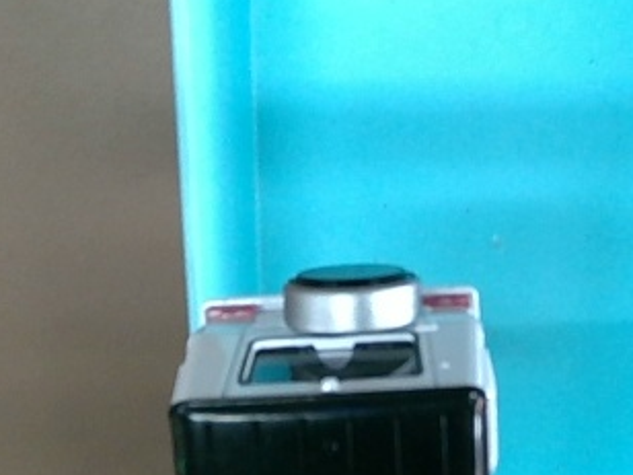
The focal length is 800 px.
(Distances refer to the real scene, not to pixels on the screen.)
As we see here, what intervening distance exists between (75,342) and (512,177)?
0.712 feet

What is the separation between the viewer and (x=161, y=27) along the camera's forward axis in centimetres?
34.1

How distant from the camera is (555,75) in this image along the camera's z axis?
0.335 meters

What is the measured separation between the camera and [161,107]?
0.351 m

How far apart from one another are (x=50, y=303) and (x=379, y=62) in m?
0.186

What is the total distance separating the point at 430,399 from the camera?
0.374ft

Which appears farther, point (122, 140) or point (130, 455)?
point (130, 455)

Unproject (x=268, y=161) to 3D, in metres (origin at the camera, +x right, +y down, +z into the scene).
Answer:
(-0.020, -0.033, 0.354)

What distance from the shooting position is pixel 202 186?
10.45 inches

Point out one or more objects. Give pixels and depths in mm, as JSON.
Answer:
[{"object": "white jeep toy", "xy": [338, 420], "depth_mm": 115}]

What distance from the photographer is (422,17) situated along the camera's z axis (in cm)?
33.1

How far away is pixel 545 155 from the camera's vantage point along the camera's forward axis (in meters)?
0.347

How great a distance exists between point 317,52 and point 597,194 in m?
0.140

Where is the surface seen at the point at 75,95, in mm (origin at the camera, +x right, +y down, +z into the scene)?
(-101, -60, 351)

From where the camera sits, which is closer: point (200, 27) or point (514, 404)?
point (200, 27)

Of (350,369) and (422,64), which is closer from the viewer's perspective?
(350,369)

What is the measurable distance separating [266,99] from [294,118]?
0.57 inches

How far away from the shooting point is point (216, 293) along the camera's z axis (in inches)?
11.35
